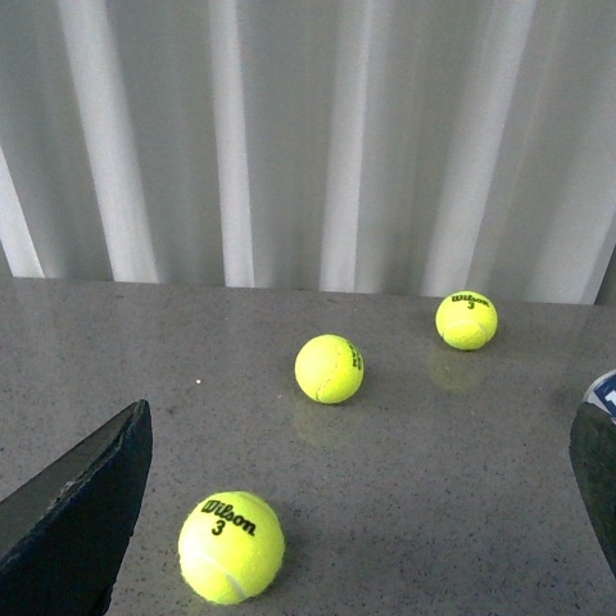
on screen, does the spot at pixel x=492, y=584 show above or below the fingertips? below
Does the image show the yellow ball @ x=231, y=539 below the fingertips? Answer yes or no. yes
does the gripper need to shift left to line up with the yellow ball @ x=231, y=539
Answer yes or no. yes
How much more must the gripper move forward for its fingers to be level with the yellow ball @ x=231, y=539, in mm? 124
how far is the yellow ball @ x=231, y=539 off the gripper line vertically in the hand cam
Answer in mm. 205 down
